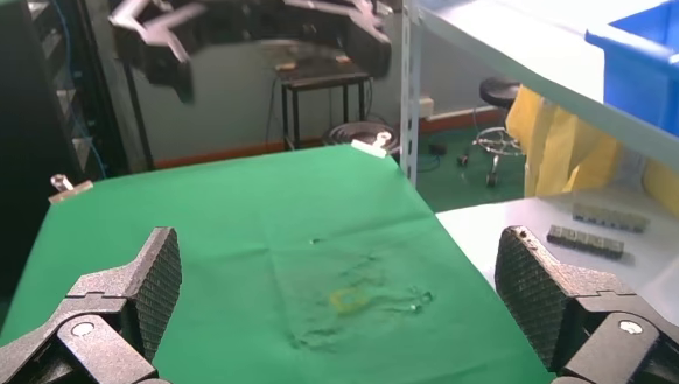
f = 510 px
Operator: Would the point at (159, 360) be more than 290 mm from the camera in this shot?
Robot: yes
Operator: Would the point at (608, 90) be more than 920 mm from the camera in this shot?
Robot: no
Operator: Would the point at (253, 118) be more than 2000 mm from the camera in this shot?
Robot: yes
